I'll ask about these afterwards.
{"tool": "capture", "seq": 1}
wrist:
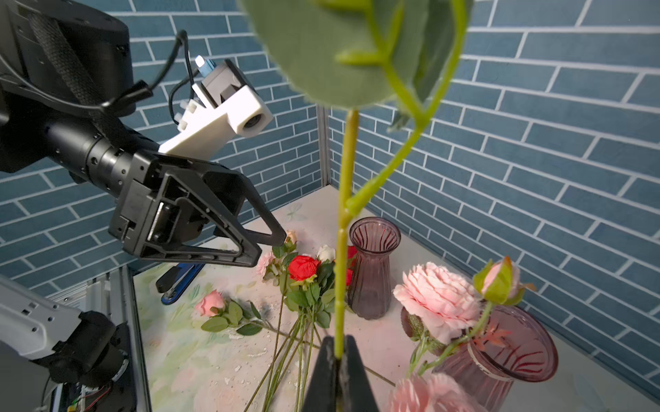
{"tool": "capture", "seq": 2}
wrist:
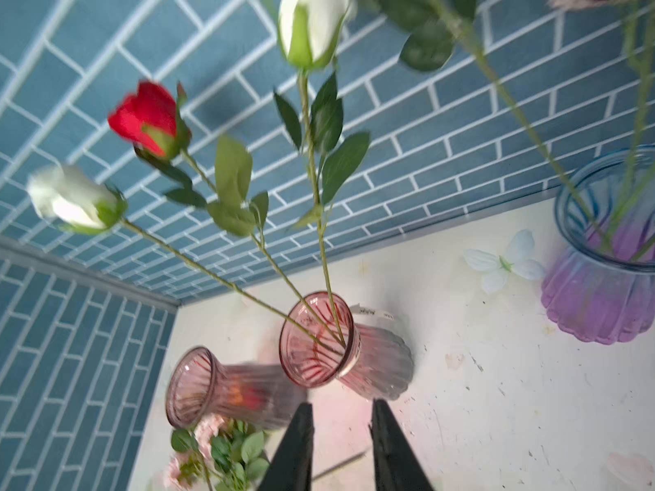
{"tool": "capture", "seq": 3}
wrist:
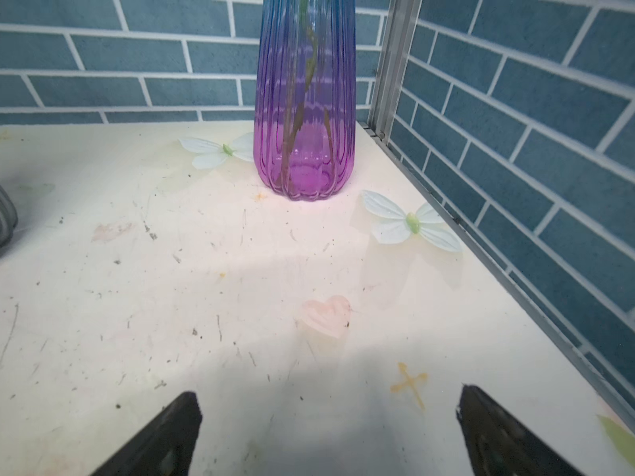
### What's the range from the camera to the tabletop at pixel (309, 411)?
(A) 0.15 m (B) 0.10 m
(A) 0.15 m

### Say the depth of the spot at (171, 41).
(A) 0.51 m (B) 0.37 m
(B) 0.37 m

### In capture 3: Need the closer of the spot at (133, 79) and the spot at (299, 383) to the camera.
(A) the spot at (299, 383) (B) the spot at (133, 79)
(A) the spot at (299, 383)

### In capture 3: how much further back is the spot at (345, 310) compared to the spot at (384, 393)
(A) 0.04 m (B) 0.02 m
(A) 0.04 m

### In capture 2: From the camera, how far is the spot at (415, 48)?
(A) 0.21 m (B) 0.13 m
(A) 0.21 m

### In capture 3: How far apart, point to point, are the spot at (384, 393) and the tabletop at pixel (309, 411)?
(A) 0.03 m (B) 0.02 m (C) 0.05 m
(C) 0.05 m

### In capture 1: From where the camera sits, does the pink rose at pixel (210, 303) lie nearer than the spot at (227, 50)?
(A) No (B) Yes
(B) Yes

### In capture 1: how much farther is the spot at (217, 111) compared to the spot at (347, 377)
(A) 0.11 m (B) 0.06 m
(A) 0.11 m

